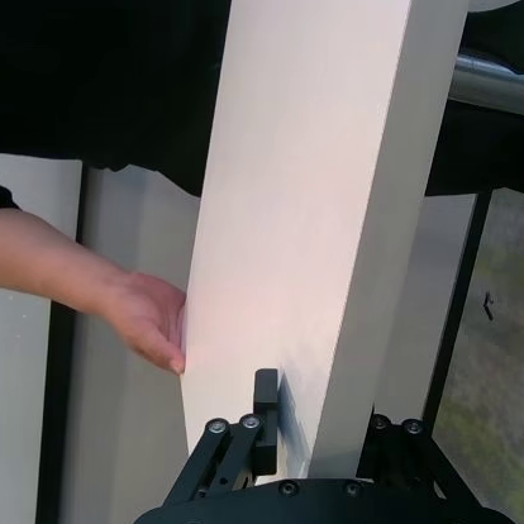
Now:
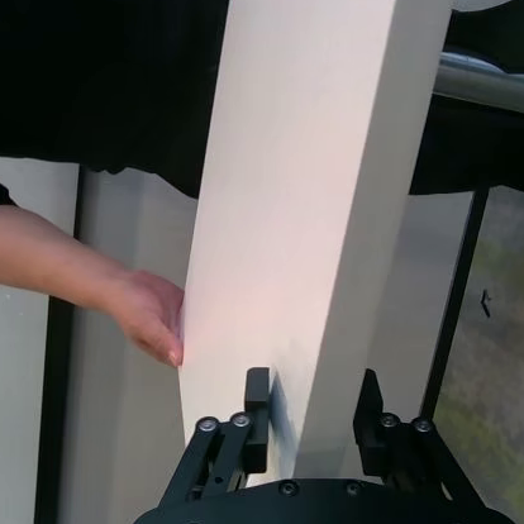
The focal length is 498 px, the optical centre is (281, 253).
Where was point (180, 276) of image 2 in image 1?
[182, 278]
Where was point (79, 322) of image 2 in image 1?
[80, 327]
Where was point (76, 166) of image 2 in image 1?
[79, 165]
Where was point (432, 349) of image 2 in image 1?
[434, 353]
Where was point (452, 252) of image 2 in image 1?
[454, 255]
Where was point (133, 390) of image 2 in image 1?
[135, 393]
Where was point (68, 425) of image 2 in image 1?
[70, 428]
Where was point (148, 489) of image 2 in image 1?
[150, 492]
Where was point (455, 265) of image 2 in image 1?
[457, 268]
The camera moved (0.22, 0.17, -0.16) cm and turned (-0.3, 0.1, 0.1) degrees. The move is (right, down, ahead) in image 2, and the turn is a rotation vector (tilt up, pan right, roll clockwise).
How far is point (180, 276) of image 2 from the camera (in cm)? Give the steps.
Same point in image 1: (182, 278)
Lens distortion: small
Without the rotation = (182, 278) rotated by (0.3, -0.1, -0.1) degrees = (181, 276)
Shift in x = 181 - 180 = 1 px, too small to triangulate
Depth ≈ 128.4 cm
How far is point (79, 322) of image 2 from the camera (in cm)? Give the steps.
Same point in image 1: (80, 327)
Lens distortion: small
Without the rotation = (80, 327) rotated by (0.3, -0.1, -0.1) degrees = (79, 325)
Shift in y = 325 - 322 = 3 px, too small to triangulate
Depth ≈ 125.4 cm
